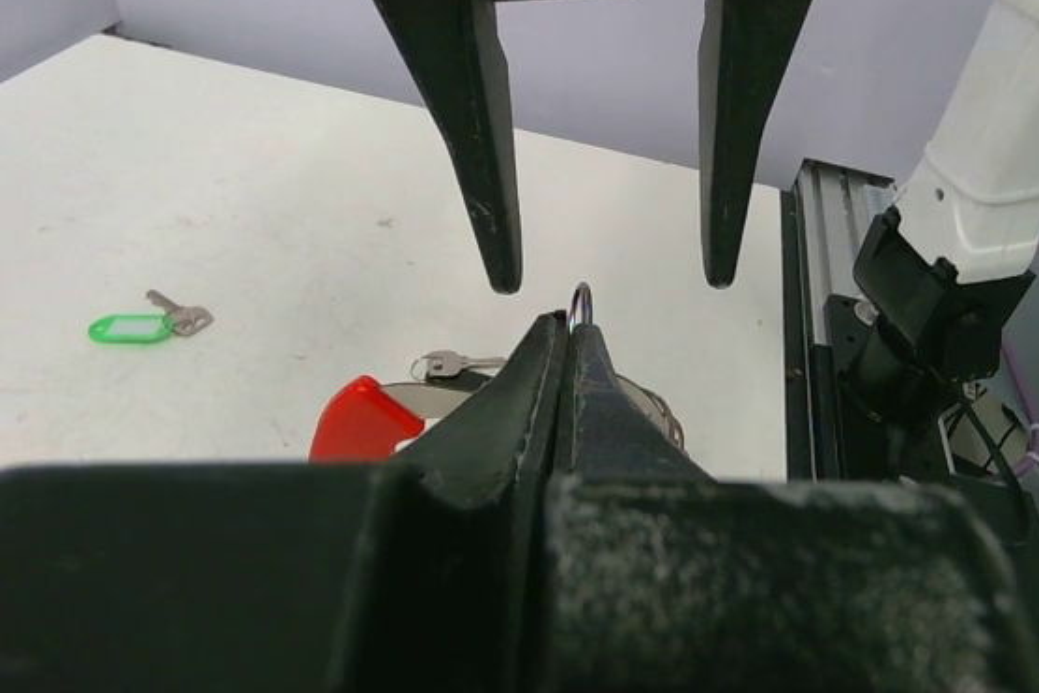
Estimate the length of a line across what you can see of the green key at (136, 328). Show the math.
Actual span ~ 4.9 cm
Edges: (90, 328), (172, 328)
Span in the image = 172 - 90 = 82 px
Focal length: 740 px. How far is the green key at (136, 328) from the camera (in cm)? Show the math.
Depth = focal length * actual span / span in the image = 740 * 4.9 / 82 = 44.2 cm
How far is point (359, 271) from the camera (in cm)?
53.0
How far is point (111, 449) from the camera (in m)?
0.40
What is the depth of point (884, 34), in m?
0.65
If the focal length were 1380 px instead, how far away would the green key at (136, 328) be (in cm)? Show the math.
Depth = focal length * actual span / span in the image = 1380 * 4.9 / 82 = 82.5 cm
